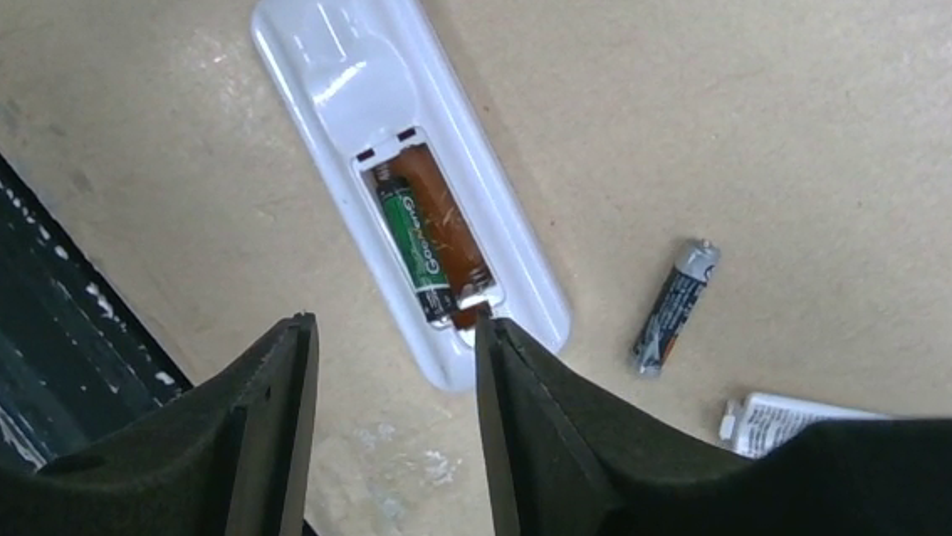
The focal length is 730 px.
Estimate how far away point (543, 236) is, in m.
0.224
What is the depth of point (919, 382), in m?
0.207
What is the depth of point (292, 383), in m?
0.110
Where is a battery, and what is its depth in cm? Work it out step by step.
Position in the image: (687, 279)
Opposite edges: (639, 370), (707, 242)
Size in pixels = √((707 - 639)² + (370 - 242)²) = 145 px
Real size ≈ 4.2 cm
Distance = focal length · real size / size in pixels = 730 · 4.2 / 145 = 21.1 cm
